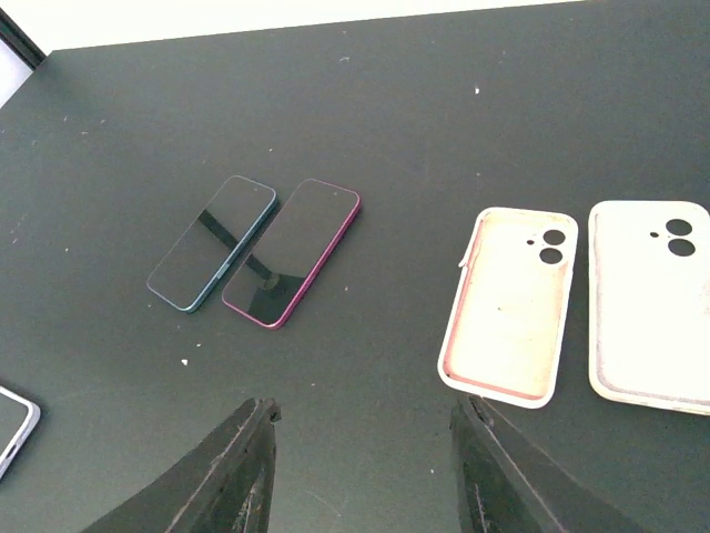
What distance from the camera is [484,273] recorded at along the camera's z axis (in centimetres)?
33.7

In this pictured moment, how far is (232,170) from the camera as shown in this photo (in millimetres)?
484

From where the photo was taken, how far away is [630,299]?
29.6 centimetres

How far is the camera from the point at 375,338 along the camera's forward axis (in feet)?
1.11

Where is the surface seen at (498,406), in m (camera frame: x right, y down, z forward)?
(0.099, 0.093, 0.289)

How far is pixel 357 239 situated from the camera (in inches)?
15.31

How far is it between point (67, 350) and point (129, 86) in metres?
0.43

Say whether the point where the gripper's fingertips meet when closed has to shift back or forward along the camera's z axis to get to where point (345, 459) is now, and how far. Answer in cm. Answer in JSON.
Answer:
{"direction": "forward", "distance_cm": 20.3}

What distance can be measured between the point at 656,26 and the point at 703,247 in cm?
25.6

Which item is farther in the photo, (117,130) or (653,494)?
(117,130)

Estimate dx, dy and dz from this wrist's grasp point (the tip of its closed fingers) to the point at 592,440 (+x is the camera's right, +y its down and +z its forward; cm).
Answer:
(14.6, 7.3, 16.8)

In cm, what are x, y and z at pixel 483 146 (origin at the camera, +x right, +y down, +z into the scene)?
(12.3, -11.3, 40.4)

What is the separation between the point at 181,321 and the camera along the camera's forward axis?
39.7 centimetres

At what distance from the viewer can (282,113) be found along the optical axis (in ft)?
1.67

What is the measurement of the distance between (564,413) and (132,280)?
0.40 m

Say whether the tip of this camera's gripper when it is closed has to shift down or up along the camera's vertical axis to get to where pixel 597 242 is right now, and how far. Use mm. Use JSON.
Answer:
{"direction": "up", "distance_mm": 52}

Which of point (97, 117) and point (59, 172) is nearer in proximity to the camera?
point (59, 172)

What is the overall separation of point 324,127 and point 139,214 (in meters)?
0.23

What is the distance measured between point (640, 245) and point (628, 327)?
0.216ft

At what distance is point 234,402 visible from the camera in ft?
1.12

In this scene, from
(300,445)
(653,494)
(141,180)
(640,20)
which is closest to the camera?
(653,494)

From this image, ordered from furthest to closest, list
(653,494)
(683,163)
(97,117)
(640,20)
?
(97,117) → (640,20) → (683,163) → (653,494)

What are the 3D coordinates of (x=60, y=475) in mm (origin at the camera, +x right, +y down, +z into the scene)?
(-238, 170, 351)

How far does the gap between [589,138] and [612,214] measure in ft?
0.28

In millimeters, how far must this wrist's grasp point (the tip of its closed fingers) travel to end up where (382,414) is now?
223

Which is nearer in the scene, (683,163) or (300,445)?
(300,445)

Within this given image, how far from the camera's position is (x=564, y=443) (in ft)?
0.88
